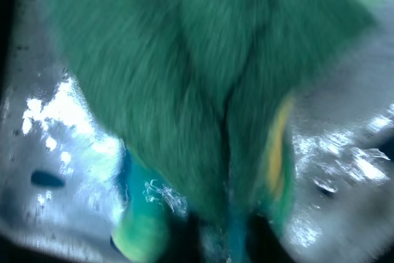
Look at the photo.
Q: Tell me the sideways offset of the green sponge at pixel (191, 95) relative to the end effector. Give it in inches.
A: 0.5 inches to the left
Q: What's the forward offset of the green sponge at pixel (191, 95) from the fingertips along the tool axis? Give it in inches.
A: ~0.3 inches
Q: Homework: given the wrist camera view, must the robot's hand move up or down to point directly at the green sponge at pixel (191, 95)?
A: Up
